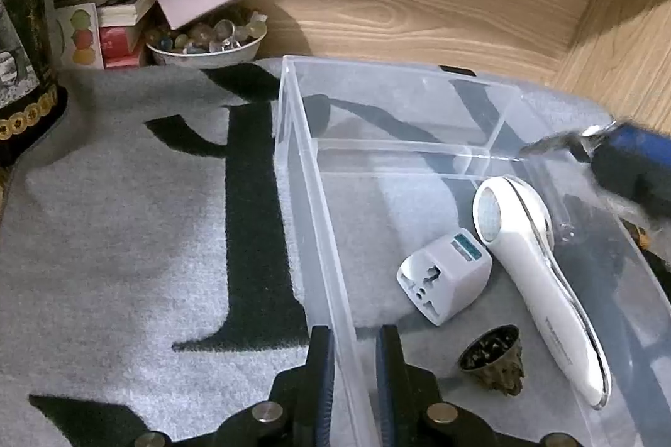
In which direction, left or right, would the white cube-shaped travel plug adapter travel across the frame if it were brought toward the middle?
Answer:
left
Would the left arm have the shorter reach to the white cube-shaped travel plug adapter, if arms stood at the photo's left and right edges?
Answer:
no
